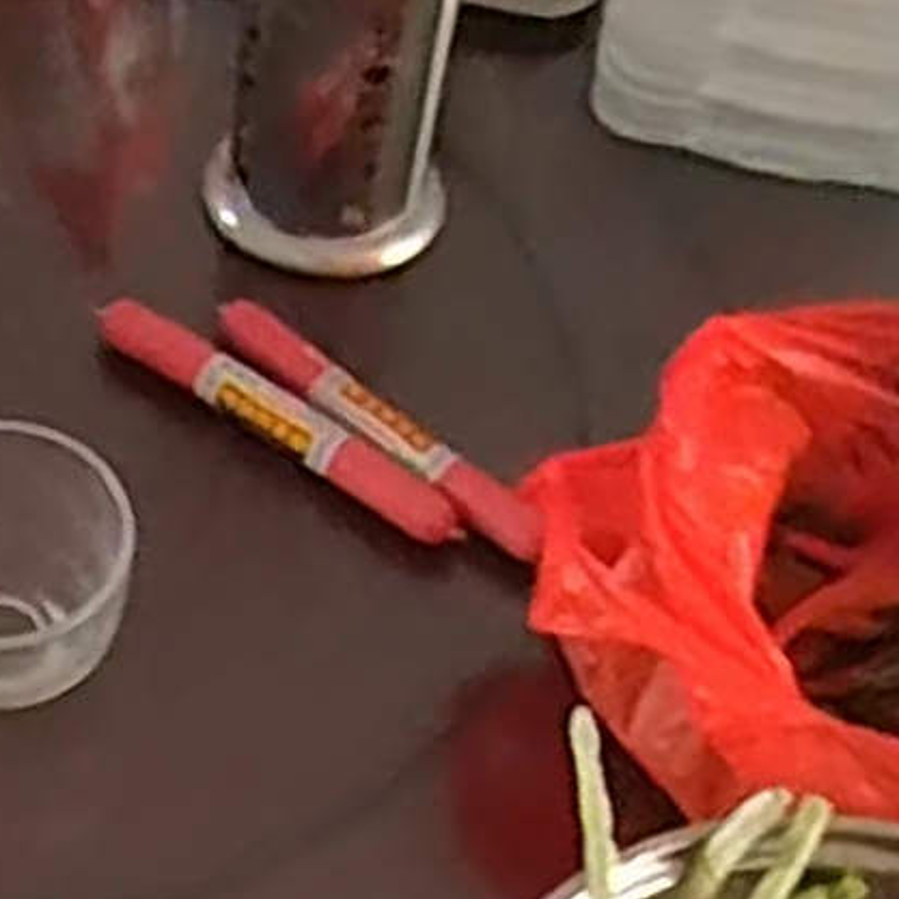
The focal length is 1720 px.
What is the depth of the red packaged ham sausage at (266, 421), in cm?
76.3
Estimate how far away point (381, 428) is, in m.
0.749
